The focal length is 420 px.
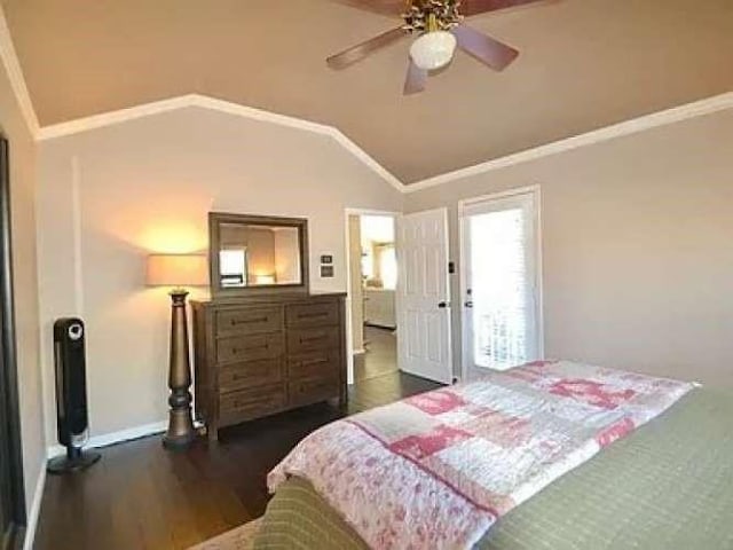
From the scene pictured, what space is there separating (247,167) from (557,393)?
336 cm

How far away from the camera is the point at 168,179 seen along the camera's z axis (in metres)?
3.67

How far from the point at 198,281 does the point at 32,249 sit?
1.08 m

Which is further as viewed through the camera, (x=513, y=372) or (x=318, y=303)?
(x=318, y=303)

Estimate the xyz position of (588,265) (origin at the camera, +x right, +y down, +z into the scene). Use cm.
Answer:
(190, -8, 364)

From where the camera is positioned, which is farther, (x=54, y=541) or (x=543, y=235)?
(x=543, y=235)

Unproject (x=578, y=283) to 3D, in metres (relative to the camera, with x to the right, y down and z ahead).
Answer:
(1.86, 0.08, 3.71)

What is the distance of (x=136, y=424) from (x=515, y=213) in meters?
3.89

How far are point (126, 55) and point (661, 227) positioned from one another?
3846 mm

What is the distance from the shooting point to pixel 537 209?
3.96 m

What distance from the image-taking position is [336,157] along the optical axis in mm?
4777

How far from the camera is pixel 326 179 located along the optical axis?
470 centimetres

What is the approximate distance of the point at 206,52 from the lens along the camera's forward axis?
2.84m

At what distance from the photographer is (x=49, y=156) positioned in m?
3.17

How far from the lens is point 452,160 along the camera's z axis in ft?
14.8

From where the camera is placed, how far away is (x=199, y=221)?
12.5 feet

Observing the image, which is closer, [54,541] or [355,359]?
[54,541]

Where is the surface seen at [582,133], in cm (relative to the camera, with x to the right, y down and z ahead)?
(180, -118, 355)

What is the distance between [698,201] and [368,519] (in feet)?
10.5

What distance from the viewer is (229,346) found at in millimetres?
3465

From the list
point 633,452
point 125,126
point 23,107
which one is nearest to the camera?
point 633,452

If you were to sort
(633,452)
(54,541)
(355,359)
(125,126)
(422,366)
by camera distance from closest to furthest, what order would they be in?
(633,452)
(54,541)
(125,126)
(422,366)
(355,359)

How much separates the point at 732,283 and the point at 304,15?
3268 millimetres
